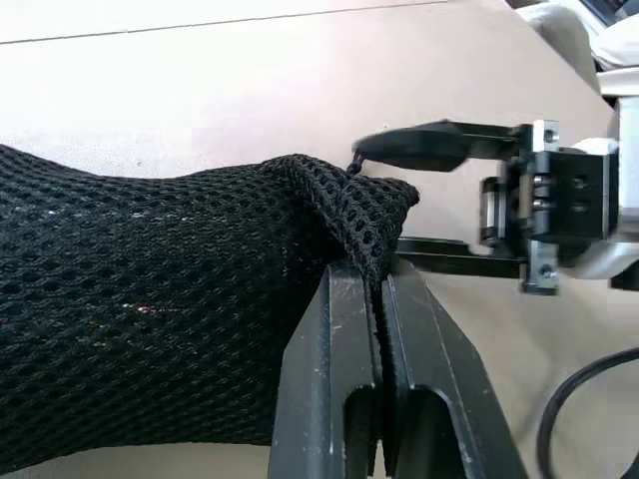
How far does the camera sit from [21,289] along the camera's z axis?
7.6cm

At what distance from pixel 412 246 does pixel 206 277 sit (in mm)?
96

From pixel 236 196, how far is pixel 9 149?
0.071 meters

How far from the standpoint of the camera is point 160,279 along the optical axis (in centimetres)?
8.2

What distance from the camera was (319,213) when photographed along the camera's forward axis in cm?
9.8

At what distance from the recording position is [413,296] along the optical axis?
69 millimetres

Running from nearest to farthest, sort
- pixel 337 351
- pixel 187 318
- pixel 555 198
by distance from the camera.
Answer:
1. pixel 337 351
2. pixel 187 318
3. pixel 555 198

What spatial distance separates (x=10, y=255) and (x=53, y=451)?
0.171 ft

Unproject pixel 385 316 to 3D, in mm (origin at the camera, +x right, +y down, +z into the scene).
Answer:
(11, 13, 66)

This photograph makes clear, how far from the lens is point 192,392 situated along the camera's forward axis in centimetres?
8.9

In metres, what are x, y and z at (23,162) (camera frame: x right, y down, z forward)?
(-0.079, -0.021, 0.104)

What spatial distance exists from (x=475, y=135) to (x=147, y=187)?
129 millimetres

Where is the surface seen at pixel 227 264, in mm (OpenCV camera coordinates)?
(-20, 5, 86)

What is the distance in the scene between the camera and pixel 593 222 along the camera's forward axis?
0.472ft

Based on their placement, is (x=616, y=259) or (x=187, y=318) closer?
(x=187, y=318)

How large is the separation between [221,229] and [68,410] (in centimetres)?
5.0

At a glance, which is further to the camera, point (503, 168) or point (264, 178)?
point (503, 168)

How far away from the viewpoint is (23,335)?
0.246ft

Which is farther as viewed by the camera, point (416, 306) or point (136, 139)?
point (136, 139)

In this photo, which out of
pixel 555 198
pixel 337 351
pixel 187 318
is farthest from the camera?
pixel 555 198

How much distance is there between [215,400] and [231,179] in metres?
0.056

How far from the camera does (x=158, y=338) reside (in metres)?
0.082

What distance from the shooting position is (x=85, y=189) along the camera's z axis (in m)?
0.091
